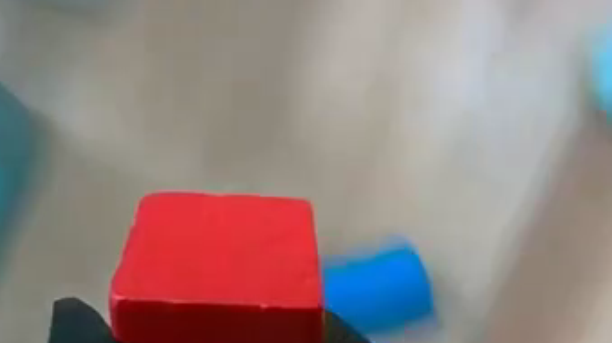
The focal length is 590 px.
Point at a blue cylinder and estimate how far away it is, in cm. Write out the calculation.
Pixel: (378, 286)
Edge pixels: (368, 255), (387, 330)
Span in pixels = sqrt((387 - 368)^2 + (330 - 255)^2) = 77 px
True span ≈ 2.9 cm
Distance from the camera = focal length * true span / span in pixels = 590 * 2.9 / 77 = 22.2 cm
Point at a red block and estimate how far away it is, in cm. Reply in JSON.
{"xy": [217, 289], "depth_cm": 8.0}
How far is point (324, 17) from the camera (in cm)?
24.2
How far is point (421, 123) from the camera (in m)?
0.237
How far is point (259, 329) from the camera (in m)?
0.079
